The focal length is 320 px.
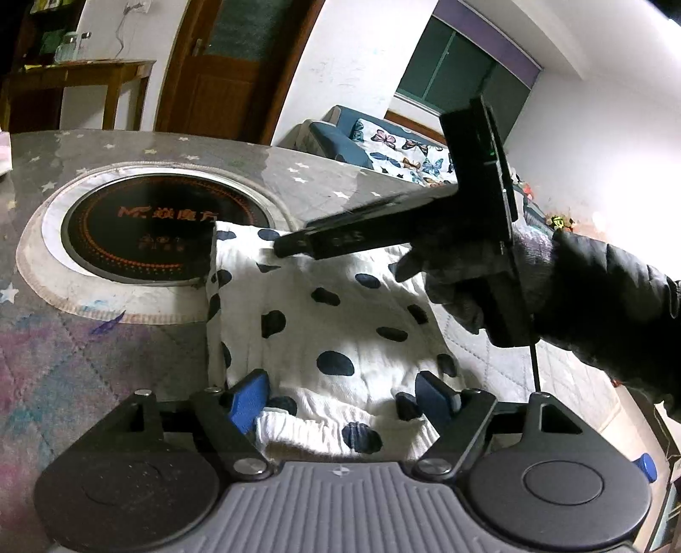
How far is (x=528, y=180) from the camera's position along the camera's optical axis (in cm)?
304.7

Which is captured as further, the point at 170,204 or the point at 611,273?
the point at 170,204

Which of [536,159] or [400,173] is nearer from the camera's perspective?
[400,173]

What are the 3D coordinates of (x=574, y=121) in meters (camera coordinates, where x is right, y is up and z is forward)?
(2.576, 1.986, 2.382)

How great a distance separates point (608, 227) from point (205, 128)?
3703 mm

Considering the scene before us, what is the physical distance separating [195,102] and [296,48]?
0.84 meters

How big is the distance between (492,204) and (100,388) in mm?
245

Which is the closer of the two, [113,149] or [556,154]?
[113,149]

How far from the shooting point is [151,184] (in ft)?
1.08

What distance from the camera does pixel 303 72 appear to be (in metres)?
1.78

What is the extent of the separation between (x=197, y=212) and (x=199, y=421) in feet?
0.98

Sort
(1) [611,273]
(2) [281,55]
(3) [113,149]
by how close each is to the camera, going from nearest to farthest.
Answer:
1. (1) [611,273]
2. (3) [113,149]
3. (2) [281,55]

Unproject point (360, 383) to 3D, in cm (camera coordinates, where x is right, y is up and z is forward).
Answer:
(1.0, -4.5, 16.9)

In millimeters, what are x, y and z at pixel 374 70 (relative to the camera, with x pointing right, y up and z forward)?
(238, 1699, 1882)

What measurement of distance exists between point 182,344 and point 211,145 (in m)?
0.47

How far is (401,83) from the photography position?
2578mm

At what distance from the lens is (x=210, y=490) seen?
0.05 m

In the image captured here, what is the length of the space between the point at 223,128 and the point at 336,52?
101.7 cm

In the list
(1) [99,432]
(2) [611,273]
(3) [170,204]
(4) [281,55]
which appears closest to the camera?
(1) [99,432]

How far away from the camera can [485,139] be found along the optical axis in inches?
5.74

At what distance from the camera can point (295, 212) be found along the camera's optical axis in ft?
1.29

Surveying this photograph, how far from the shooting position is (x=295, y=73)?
175.8 centimetres

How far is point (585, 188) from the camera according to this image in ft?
7.93
